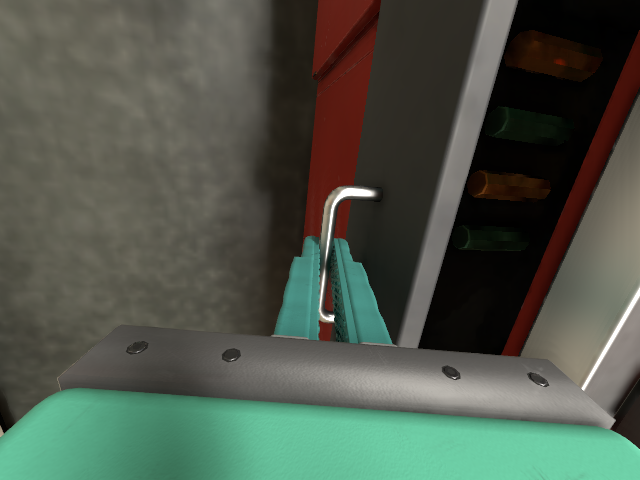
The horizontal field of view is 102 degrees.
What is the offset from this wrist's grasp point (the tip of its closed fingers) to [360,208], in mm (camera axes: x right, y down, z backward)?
(30, -35, -6)

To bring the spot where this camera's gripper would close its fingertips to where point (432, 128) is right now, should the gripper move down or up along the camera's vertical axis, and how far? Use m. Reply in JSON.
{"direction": "up", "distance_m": 0.064}

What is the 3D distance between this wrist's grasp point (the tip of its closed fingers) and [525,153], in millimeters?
210

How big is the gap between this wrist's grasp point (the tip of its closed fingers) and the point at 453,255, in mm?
144

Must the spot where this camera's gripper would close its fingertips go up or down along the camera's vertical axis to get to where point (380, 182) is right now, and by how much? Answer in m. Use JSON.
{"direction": "up", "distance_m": 0.049}

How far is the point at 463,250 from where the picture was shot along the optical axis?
0.265m

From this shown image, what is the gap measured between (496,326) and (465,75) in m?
0.311

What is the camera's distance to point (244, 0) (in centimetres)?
72.7

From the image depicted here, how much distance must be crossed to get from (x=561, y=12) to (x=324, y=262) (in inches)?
10.62

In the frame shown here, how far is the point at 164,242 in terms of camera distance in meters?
0.906

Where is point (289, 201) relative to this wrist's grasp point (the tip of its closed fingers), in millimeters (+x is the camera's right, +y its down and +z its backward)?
(-115, -150, -740)

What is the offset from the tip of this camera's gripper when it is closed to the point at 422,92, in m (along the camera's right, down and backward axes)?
(0.050, -0.086, 0.072)

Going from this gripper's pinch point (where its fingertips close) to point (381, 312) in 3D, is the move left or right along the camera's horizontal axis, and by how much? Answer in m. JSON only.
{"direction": "right", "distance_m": 0.037}

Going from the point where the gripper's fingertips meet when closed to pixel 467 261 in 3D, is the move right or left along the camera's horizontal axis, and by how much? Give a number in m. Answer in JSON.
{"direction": "right", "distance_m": 0.150}

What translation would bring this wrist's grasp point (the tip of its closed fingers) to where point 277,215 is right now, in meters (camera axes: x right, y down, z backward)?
(-0.160, -0.099, -0.748)

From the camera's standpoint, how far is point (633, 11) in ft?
0.635

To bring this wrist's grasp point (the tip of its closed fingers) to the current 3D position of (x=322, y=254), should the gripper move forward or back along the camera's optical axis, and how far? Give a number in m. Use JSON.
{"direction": "back", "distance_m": 0.026}

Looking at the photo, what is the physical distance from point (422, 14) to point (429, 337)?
29.1 cm

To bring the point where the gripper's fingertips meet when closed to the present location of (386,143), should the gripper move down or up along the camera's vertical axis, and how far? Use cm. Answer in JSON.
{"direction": "up", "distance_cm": 7.3}

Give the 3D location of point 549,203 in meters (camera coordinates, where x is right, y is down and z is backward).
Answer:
(0.236, -0.038, -0.267)
